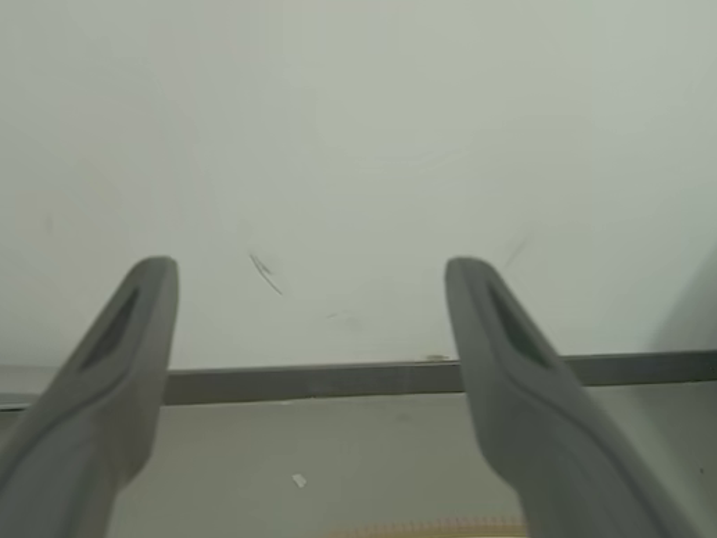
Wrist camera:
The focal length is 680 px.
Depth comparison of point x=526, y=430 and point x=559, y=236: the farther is point x=559, y=236.
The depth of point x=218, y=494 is 64.1 cm.
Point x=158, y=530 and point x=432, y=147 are 40.8 cm apart.
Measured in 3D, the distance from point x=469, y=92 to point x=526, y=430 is 52.8 cm.
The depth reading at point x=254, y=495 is 64.5 cm.
